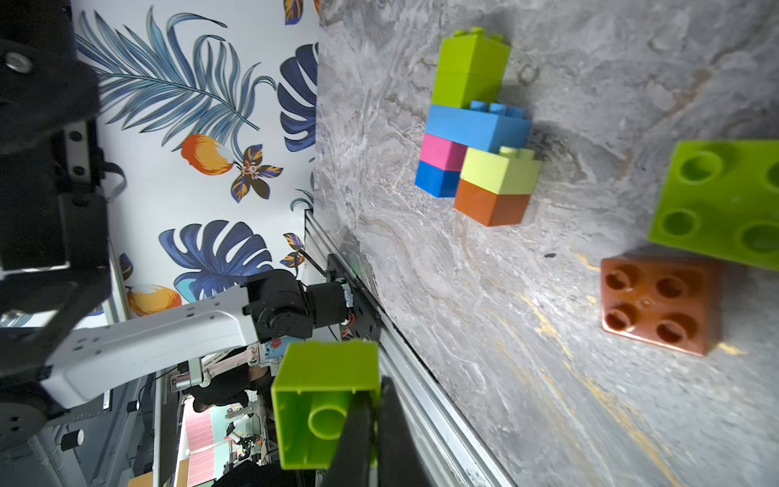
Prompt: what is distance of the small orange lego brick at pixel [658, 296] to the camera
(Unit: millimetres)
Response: 108 mm.

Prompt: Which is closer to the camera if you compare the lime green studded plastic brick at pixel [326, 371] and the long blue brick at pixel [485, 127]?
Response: The lime green studded plastic brick.

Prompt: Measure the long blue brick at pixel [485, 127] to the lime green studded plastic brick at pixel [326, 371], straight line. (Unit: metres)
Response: 0.148 m.

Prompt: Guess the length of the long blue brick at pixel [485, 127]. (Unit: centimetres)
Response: 6.8 cm.

